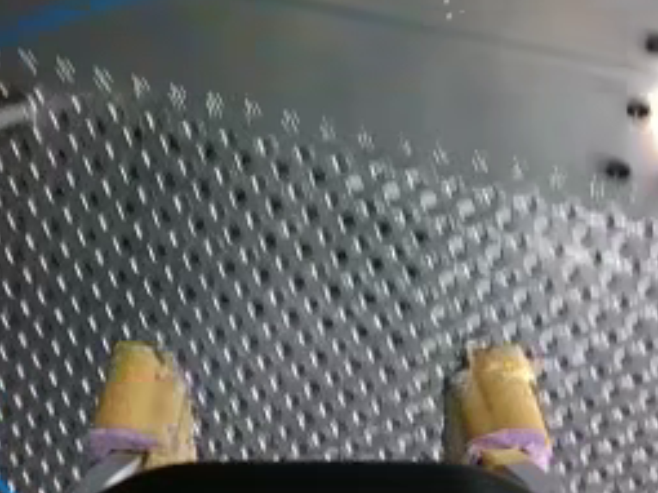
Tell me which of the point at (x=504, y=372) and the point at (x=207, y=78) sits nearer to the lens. The point at (x=504, y=372)
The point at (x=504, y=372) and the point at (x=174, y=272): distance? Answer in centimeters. Roughly 33.0 centimetres
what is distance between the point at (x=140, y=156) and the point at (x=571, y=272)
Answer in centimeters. Roughly 23.7 centimetres
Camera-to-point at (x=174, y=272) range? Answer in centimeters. Roughly 43.4 centimetres
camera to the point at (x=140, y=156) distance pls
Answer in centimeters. Roughly 41.4 centimetres
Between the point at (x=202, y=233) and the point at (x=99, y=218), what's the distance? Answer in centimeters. Roughly 5.8 centimetres
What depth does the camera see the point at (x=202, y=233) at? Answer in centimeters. Roughly 42.3 centimetres
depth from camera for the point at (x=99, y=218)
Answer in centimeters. Roughly 42.6 centimetres
